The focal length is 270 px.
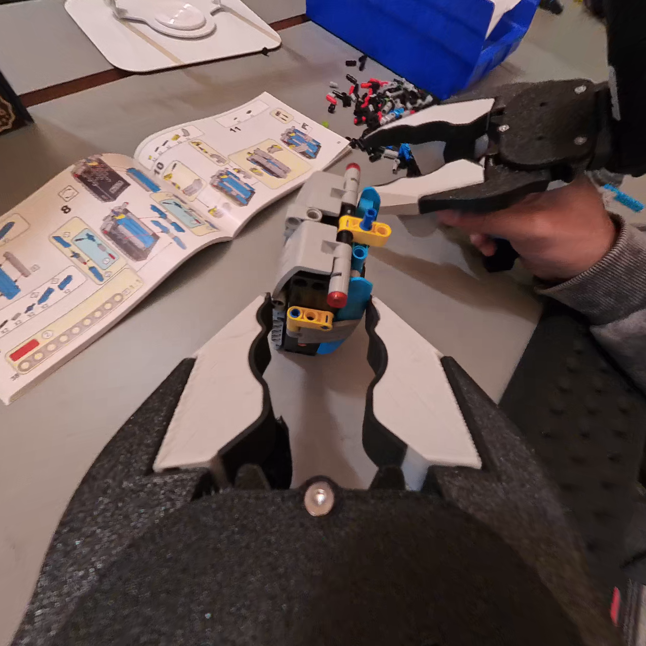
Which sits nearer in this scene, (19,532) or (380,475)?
(380,475)

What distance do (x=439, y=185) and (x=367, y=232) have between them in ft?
0.338

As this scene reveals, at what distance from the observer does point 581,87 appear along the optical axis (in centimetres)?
16.7

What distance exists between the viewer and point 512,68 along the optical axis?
0.477 m

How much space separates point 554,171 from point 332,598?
23.0cm

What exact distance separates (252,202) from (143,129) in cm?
14.9

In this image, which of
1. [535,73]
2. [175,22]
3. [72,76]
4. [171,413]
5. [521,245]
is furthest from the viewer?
[535,73]

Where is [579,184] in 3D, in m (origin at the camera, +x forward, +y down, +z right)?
(0.186, -0.095, 0.176)

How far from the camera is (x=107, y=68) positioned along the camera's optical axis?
0.301 m

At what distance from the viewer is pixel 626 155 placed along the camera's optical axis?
0.508ft

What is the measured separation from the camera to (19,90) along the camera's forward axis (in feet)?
0.872

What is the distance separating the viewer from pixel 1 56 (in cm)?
28.0

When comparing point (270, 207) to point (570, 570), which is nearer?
point (570, 570)

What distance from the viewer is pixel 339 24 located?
1.320 ft

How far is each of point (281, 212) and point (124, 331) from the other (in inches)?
6.56

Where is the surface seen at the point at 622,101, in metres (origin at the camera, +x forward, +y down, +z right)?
(0.134, -0.110, 0.148)

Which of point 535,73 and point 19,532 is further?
point 535,73

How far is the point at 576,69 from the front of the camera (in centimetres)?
52.9

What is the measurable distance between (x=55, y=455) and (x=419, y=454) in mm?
209

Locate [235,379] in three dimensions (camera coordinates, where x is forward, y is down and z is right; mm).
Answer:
(83, 17, -27)

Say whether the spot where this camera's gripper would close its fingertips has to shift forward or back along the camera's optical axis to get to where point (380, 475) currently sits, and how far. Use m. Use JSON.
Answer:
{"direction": "back", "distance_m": 0.094}

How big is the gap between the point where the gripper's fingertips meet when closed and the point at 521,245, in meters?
0.171

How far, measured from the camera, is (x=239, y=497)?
5.1 centimetres

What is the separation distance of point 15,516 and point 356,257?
0.742 ft

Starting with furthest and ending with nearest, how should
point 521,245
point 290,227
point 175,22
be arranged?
point 175,22, point 521,245, point 290,227

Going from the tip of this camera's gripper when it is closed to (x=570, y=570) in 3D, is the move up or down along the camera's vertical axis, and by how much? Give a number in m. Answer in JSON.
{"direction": "down", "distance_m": 0.056}

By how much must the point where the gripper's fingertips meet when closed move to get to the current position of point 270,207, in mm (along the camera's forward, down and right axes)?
(109, -97, -51)
